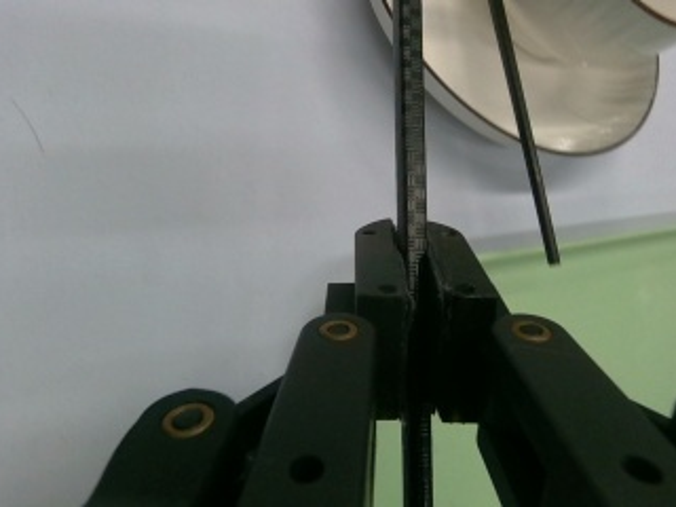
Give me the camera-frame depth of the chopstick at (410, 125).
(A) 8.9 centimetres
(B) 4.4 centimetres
(A)
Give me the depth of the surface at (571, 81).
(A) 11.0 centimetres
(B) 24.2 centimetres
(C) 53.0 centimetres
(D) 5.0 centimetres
(B)
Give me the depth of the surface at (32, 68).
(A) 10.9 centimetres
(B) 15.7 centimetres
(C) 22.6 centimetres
(B)
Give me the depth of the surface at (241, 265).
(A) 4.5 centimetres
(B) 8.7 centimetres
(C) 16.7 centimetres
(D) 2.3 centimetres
(C)
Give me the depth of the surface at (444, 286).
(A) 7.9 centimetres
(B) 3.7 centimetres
(A)
